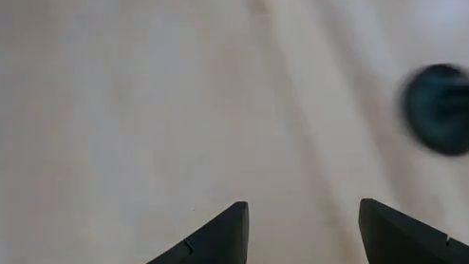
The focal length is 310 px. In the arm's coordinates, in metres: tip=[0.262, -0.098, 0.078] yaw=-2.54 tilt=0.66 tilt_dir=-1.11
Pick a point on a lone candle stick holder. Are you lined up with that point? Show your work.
Lone candle stick holder: pixel (446, 108)
Where the gripper would land if it went straight down: (274, 230)
Gap right in the picture ≈ 0.132 m
Gap up in the picture ≈ 0.089 m
Picture right, in the arm's axes = (cos(yaw), sin(yaw)) = (cos(-2.54), sin(-2.54)) = (-0.824, -0.566)
Picture up, in the arm's axes = (-sin(yaw), cos(yaw)) = (0.566, -0.824)
Move = gap right × picture right + gap up × picture up = 0.132 × (-0.824, -0.566) + 0.089 × (0.566, -0.824) = (-0.058, -0.148) m
Target = tip + move = (0.262, -0.098) + (-0.058, -0.148) = (0.204, -0.246) m
Distance to move = √((-0.058)² + (-0.148)²) = 0.159 m
Lined up (within 0.02 m)? 0.159 ≥ 0.02, so no
